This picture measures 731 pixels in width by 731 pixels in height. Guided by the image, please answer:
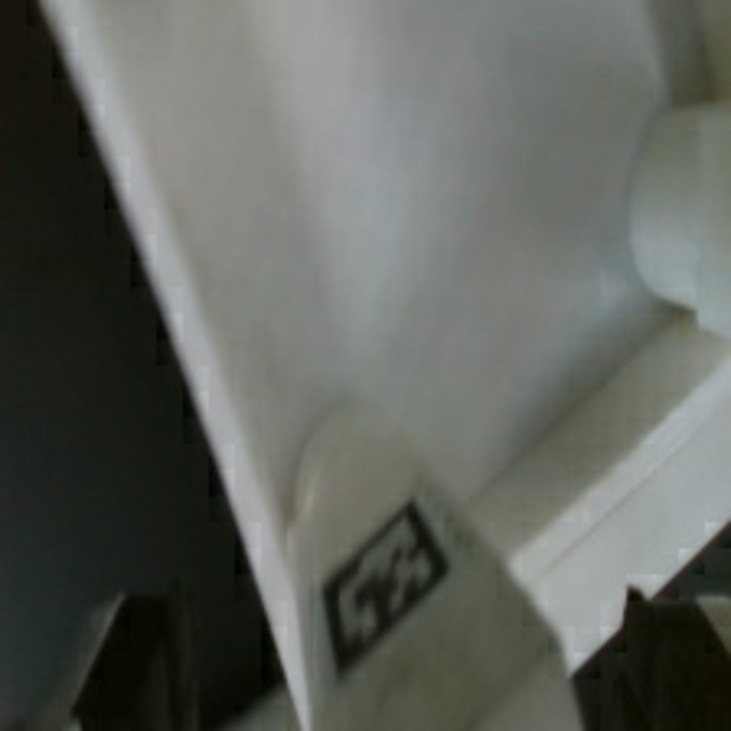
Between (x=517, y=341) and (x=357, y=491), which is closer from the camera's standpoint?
(x=357, y=491)

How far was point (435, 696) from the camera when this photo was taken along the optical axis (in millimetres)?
68

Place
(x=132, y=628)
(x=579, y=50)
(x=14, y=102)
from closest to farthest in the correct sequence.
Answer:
(x=132, y=628)
(x=14, y=102)
(x=579, y=50)

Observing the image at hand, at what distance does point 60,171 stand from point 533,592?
0.135 metres

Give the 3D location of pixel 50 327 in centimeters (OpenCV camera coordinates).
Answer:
(-8.1, -0.5, 13.1)

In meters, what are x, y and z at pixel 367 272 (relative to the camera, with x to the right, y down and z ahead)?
(-0.001, -0.014, 0.146)

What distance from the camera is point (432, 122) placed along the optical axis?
0.477ft

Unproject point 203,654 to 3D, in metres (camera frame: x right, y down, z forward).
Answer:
(-0.048, 0.048, 0.150)

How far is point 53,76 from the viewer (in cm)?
12.5

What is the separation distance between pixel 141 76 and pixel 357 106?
5.4 centimetres

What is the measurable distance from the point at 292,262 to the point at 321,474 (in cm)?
3.5

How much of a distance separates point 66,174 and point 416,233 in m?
0.091

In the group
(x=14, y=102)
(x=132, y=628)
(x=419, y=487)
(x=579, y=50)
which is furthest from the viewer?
(x=579, y=50)

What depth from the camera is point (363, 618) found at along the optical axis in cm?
8.5

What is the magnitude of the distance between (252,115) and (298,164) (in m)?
0.014

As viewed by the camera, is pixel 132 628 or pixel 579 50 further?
pixel 579 50

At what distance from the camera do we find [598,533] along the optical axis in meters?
0.141

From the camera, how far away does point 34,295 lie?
130 millimetres

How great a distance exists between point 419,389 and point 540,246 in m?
0.045

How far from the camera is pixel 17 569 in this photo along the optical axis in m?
0.136

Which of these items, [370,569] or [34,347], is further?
[34,347]

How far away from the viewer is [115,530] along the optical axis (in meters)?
0.140

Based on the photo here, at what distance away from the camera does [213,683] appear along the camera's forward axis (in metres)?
0.152
